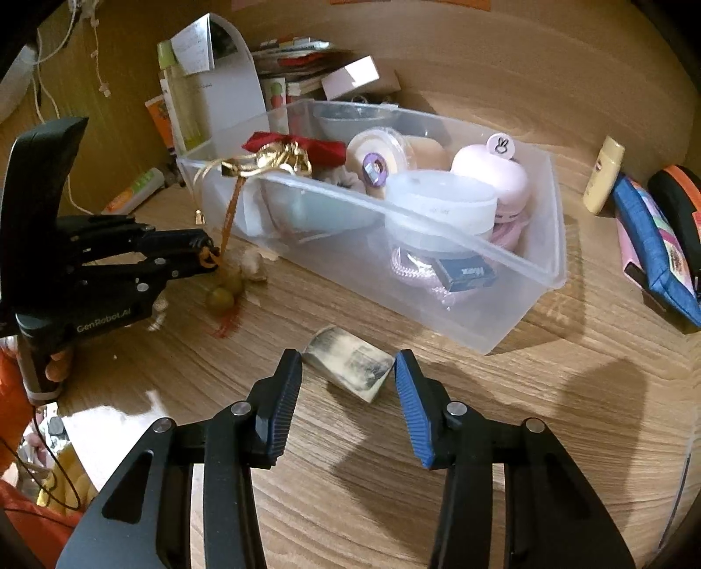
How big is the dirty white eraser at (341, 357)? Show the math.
True size ≈ 4.0 cm
Opposite edges: (310, 339), (384, 382)
Apparent size = √((384 − 310)² + (382 − 339)²) = 86 px
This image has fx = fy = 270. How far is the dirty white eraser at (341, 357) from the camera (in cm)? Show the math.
Depth = focal length × true size ÷ apparent size = 270 × 4.0 ÷ 86 = 12.6 cm
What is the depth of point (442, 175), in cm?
14.3
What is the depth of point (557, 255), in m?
0.083
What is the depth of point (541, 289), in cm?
8.3
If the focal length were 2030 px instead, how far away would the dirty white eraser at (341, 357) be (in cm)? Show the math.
Depth = focal length × true size ÷ apparent size = 2030 × 4.0 ÷ 86 = 94.4 cm
